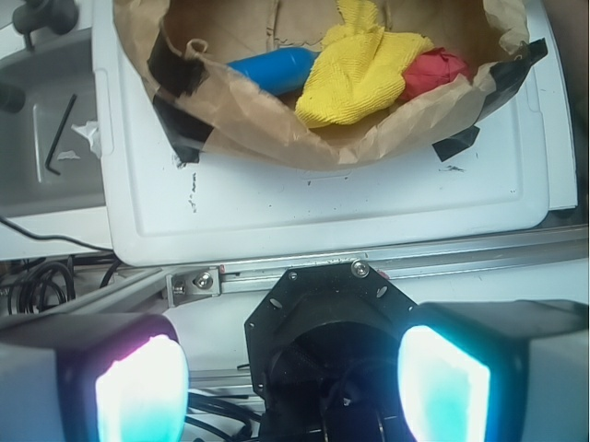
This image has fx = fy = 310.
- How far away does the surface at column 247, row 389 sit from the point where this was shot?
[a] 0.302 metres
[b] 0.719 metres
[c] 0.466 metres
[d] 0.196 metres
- [a]
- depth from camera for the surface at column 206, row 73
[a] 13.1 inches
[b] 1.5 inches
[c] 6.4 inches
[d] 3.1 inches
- [c]
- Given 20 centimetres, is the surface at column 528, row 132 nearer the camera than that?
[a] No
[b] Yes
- [a]
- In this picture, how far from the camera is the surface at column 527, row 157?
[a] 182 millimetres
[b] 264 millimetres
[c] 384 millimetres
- [b]
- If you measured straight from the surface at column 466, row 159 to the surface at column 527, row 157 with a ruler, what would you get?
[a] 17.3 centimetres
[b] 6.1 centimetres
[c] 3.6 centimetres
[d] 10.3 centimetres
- [b]
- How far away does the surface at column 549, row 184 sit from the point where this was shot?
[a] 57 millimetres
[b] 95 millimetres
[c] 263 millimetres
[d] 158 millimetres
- [c]
